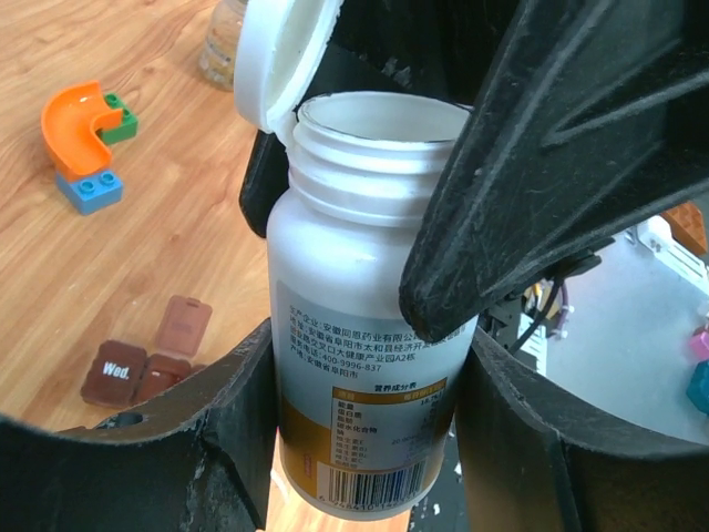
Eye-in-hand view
[INFO] nearer item, pixel (268, 181) vs pixel (228, 279): pixel (268, 181)
[INFO] pixel (410, 302) z distance from camera: 7 cm
[INFO] viewer distance to pixel (679, 362): 65 cm
[INFO] range delta pixel (175, 30) minus pixel (382, 449): 39 cm
